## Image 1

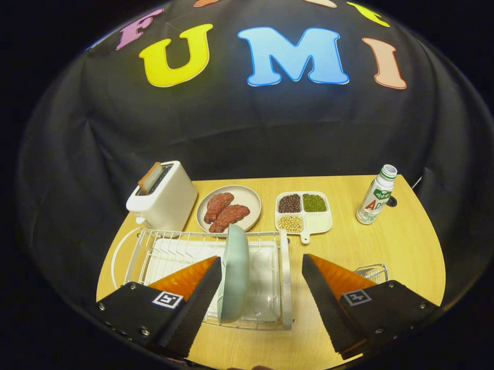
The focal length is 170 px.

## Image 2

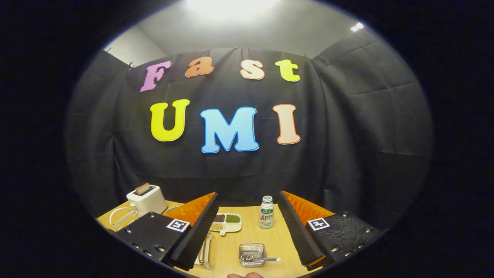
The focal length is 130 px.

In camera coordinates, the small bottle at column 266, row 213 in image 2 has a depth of 40.1 cm.
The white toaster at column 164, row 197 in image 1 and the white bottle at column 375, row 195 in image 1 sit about 51.8 cm from each other.
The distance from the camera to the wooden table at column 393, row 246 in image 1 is 28.5 cm.
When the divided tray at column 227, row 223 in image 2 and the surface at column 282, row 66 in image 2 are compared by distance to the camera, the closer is the divided tray at column 227, row 223 in image 2.
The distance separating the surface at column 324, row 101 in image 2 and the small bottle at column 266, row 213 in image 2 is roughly 89.6 cm.
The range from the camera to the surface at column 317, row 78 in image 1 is 40.7 cm.
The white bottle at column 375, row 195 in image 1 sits 30.1 cm from the camera.
